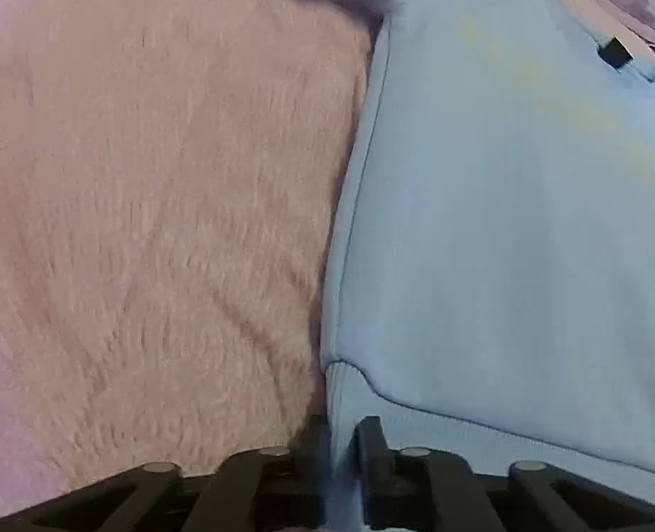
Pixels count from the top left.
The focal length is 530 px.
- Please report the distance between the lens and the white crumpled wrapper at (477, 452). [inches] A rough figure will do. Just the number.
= can't see any white crumpled wrapper
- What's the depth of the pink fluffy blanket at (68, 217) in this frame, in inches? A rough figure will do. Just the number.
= 7
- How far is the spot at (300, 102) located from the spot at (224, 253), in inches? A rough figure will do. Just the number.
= 4
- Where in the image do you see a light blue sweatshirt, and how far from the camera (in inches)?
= (550, 244), 10 inches
